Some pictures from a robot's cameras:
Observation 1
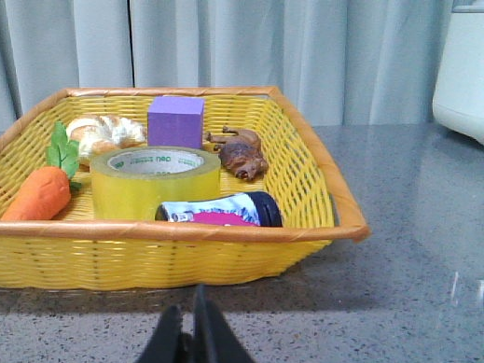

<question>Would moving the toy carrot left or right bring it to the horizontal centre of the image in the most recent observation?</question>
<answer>right</answer>
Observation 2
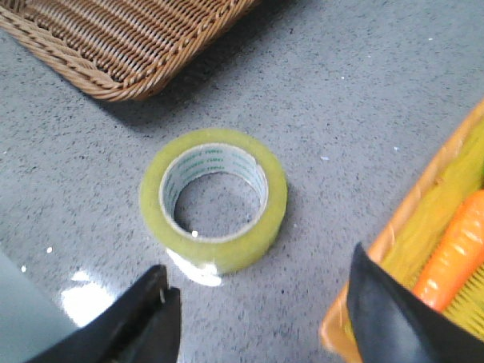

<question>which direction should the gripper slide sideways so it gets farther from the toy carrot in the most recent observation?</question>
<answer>left</answer>
